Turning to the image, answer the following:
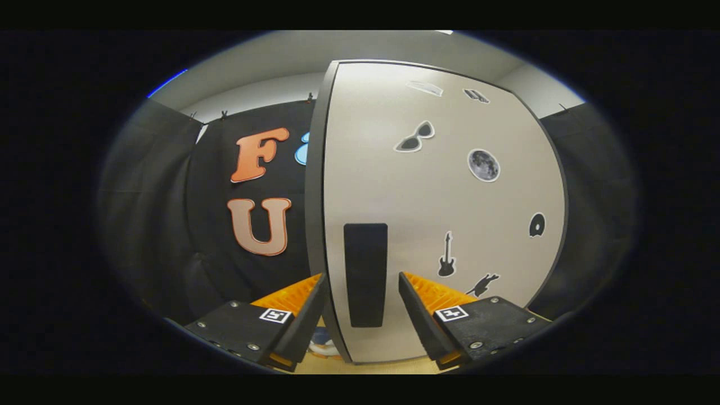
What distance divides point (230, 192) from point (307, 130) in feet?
1.55

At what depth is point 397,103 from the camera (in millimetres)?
150

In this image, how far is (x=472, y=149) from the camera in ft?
0.49

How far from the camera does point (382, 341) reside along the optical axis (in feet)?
0.56

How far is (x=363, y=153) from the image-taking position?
15.7 cm

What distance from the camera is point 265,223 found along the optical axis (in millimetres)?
629

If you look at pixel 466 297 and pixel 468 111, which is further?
pixel 468 111

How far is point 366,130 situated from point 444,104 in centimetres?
11.9

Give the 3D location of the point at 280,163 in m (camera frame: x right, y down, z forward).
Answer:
(-0.332, -0.250, 0.623)

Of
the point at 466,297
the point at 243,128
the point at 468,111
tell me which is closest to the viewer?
the point at 466,297

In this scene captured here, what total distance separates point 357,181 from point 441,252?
119 mm

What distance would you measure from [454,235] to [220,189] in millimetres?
871

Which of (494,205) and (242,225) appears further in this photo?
(242,225)

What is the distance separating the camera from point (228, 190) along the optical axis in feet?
1.90

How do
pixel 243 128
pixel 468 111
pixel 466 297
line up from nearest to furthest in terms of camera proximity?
1. pixel 466 297
2. pixel 468 111
3. pixel 243 128

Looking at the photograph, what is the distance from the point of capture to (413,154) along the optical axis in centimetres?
15.5

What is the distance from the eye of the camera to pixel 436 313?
7.0 centimetres

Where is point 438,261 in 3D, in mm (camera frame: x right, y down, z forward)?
(84, 55, 163)

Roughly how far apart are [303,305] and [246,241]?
712mm

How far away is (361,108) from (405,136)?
0.202 feet

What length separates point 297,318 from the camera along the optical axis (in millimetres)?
75

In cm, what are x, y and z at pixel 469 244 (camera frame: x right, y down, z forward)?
(12.3, 3.6, 15.9)

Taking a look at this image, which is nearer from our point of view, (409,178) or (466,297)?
(466,297)
